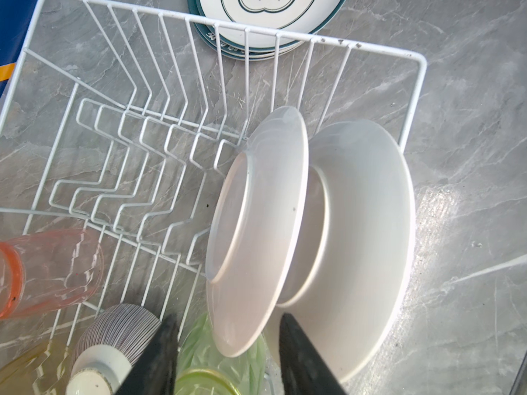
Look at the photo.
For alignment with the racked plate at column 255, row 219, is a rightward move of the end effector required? Yes.
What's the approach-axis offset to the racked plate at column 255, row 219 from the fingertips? 0.061 m ahead.
